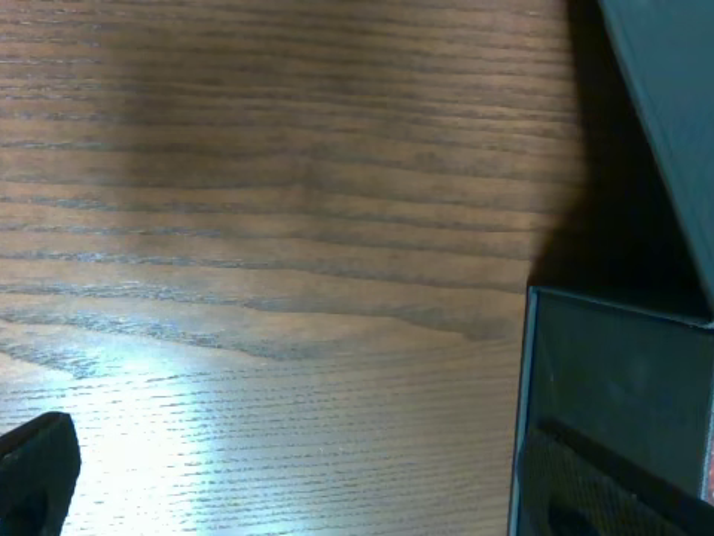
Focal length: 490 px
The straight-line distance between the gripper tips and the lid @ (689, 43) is 194 millimeters.
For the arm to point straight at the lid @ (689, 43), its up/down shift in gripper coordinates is 69 millimeters up.
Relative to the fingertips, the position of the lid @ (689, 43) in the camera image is higher.
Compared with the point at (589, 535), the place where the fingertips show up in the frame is higher.
